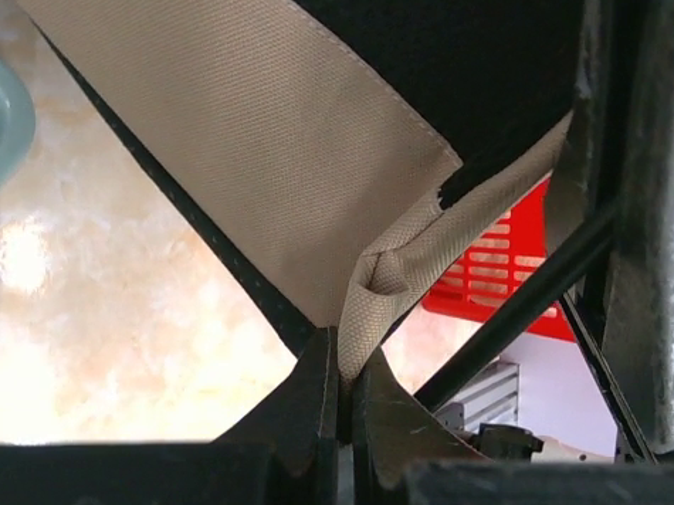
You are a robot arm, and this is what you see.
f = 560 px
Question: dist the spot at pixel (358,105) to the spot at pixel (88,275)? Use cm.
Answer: 24.1 cm

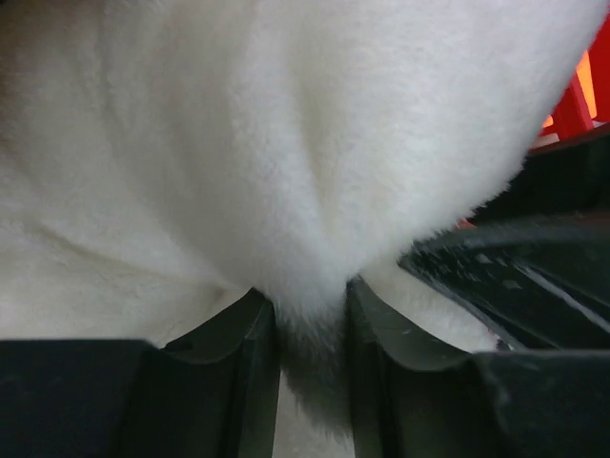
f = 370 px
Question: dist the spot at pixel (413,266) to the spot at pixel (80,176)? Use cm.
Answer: 15.7 cm

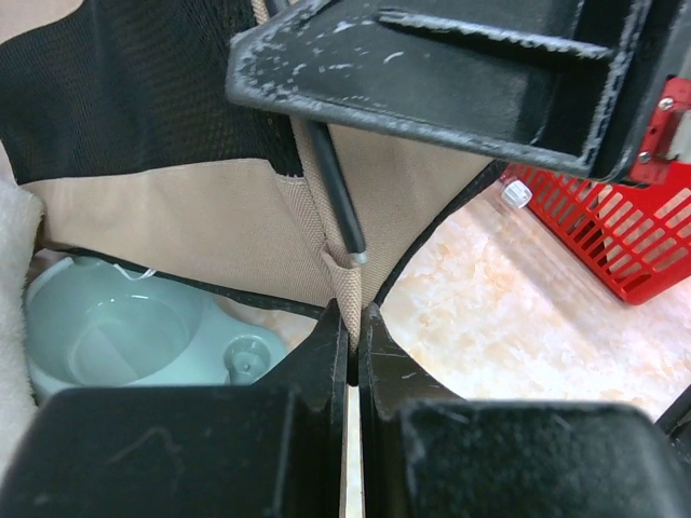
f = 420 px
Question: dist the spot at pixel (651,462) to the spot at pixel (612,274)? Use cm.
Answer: 58.9 cm

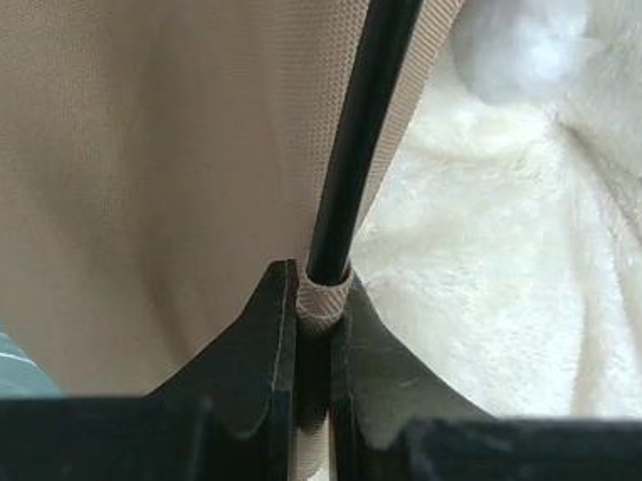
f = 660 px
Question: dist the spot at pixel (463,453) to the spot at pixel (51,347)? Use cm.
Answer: 20.4 cm

